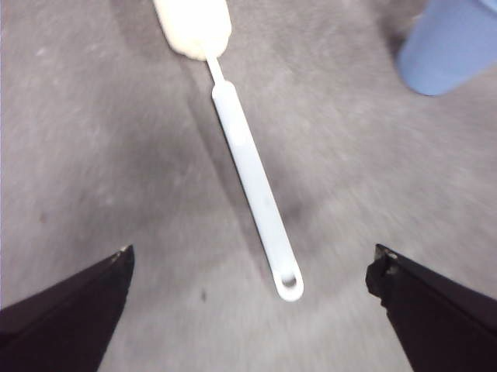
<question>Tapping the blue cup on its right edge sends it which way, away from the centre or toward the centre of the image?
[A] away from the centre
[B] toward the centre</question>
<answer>[B]</answer>
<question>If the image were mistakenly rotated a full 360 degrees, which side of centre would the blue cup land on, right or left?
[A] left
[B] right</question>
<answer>[B]</answer>
